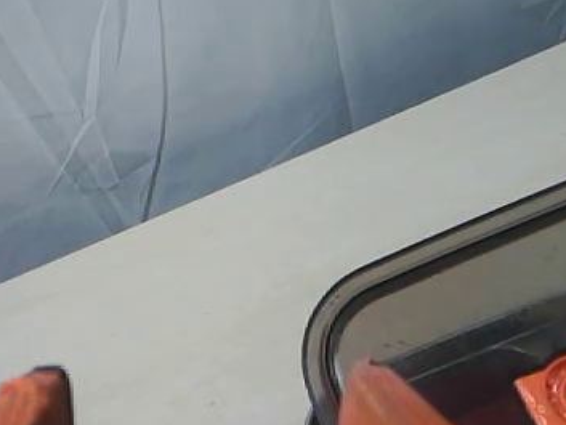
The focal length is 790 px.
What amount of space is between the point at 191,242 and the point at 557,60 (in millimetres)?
385

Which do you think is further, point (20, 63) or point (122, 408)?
point (20, 63)

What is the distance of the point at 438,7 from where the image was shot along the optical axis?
0.807 m

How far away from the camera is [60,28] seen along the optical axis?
0.656 m

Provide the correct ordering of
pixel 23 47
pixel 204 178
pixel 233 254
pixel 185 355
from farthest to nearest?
pixel 204 178 > pixel 23 47 > pixel 233 254 > pixel 185 355

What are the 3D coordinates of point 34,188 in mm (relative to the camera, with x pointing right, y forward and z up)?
(-228, 707, 22)

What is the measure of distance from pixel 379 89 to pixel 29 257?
388 millimetres

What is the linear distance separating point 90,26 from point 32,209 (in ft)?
0.582

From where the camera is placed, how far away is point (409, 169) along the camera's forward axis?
65.3 cm

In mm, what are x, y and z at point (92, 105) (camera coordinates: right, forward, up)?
(-172, 698, 97)

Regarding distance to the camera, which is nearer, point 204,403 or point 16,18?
point 204,403

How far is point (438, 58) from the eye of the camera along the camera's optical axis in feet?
2.745

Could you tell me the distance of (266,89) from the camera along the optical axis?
0.766m

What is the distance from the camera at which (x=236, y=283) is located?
569 millimetres

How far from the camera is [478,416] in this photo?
0.396 metres

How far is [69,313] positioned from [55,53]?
233mm

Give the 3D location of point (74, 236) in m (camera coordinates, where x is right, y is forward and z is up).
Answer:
(-0.201, 0.747, -0.023)

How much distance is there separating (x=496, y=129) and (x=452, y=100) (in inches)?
2.59

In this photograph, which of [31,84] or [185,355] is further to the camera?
[31,84]

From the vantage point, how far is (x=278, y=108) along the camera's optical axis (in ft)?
2.566

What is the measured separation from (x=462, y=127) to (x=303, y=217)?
0.556ft

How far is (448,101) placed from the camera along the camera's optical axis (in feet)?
2.408

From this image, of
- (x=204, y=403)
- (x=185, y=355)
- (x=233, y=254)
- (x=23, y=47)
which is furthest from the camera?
(x=23, y=47)
